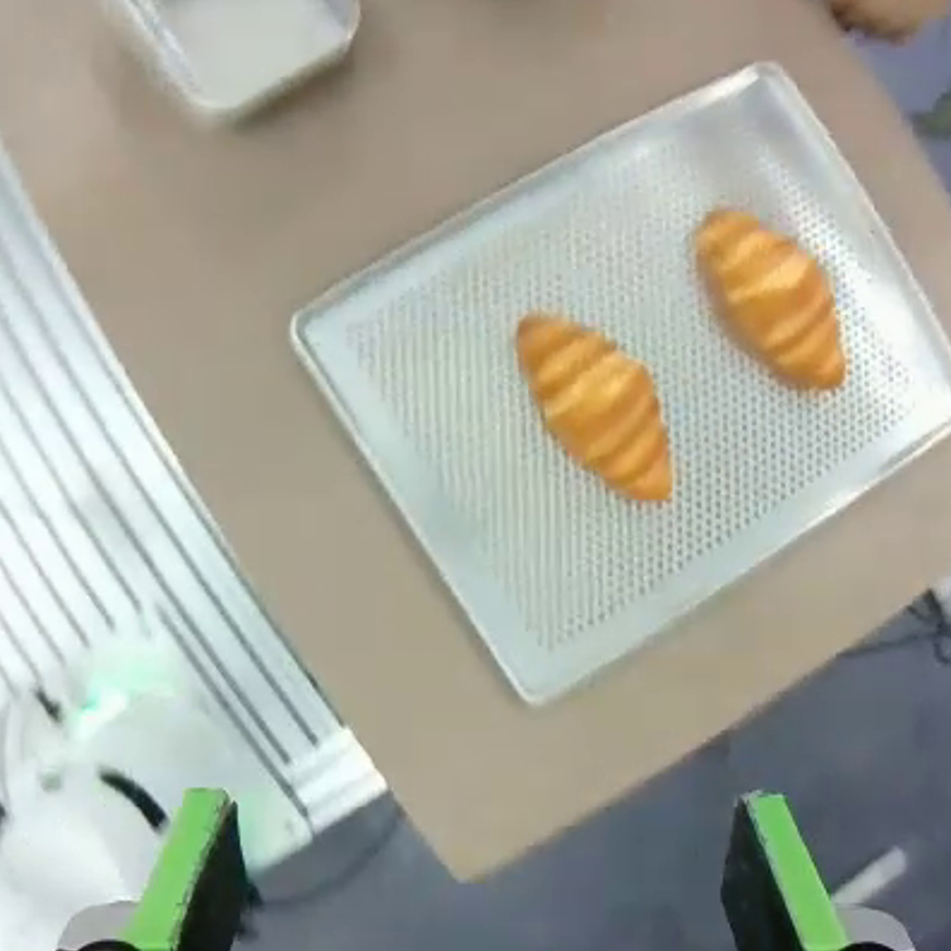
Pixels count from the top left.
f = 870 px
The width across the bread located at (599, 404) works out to 0.069 metres.
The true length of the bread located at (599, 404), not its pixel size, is 0.124 metres.
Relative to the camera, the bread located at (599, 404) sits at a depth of 0.522 metres.
